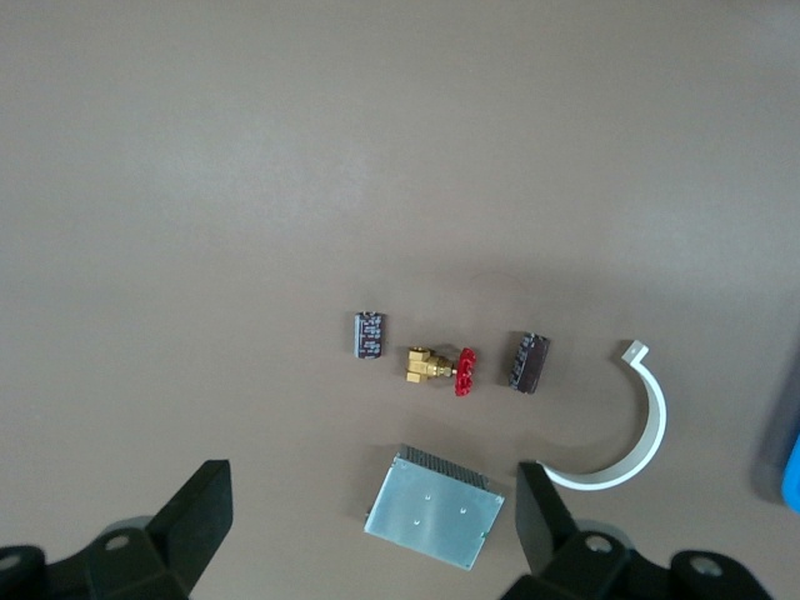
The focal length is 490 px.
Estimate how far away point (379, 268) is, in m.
0.531
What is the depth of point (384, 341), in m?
0.545
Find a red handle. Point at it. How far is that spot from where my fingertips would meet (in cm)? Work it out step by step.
Where the fingertips would meet: at (373, 488), depth ≈ 16.4 cm
Red handle: at (468, 359), depth ≈ 50.6 cm
Forward = object depth - fingertip depth = 50.6 - 16.4 = 34.2 cm
Right of the fingertips ≈ 7.7 cm
Down from the fingertips ≈ -0.6 cm
Total distance = sqrt(forward^2 + right^2 + down^2) = sqrt(34.2^2 + 7.7^2 + (-0.6)^2) = 35.1 cm
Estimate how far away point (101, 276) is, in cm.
54.0
